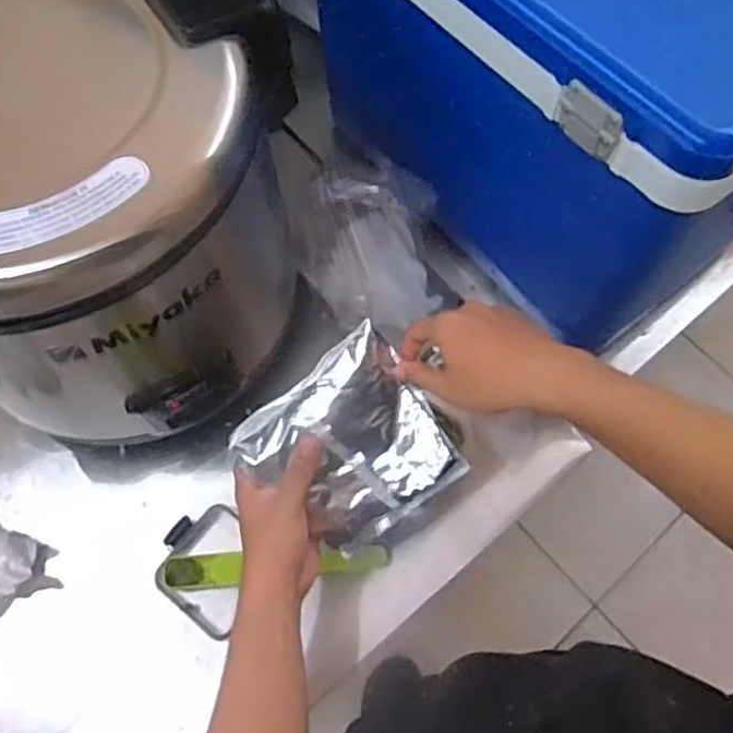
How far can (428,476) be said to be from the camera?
600 mm

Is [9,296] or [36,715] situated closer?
[9,296]

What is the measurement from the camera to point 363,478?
1.984 ft

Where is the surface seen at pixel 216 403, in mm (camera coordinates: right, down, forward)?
(-152, 34, 744)

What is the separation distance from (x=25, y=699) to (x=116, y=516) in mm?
184

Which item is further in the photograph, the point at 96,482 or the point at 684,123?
the point at 96,482

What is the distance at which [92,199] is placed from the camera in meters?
0.495

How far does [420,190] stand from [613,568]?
1.094 metres

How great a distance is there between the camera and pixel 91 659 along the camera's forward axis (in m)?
0.744

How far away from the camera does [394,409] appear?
599 mm

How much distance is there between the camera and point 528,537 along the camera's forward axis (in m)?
1.639

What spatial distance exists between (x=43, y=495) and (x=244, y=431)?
0.322m

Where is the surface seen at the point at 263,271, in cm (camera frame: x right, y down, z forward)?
(-10.4, -9.9, 73.2)

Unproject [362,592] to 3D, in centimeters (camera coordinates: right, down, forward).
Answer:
(-0.3, 23.2, 77.7)

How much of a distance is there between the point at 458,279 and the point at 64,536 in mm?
528

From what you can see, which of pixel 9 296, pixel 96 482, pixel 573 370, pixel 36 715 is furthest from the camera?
pixel 96 482

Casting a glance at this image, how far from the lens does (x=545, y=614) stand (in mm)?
1607

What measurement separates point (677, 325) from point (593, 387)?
466mm

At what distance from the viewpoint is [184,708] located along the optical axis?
2.344 ft

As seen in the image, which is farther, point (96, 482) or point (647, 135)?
point (96, 482)

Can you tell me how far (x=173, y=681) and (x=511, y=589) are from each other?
1.042 metres

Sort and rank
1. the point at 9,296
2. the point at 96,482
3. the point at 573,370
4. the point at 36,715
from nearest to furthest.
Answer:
the point at 573,370
the point at 9,296
the point at 36,715
the point at 96,482

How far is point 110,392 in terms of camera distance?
732 mm
